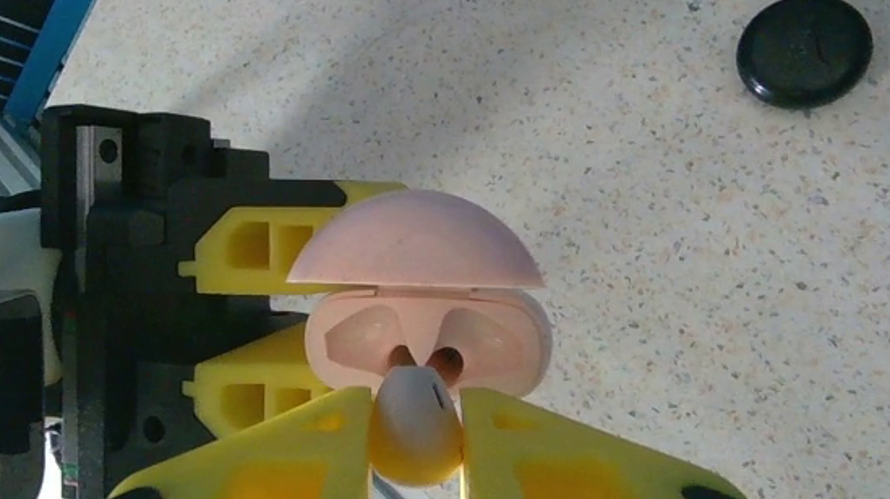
[request] If depth keying removed only the more distant of the lid and the round black puck, would the round black puck stay in the picture?
[reply] no
[request] Moving from the lid to the round black puck, does the horizontal pixel coordinate increase?
[reply] yes
[request] A robot reported the round black puck as the more distant object compared with the lid. Was that report accurate?
[reply] yes
[request] As the wrist camera sees it, which direction, right or left, takes the gripper away from contact with the round black puck?
[reply] left
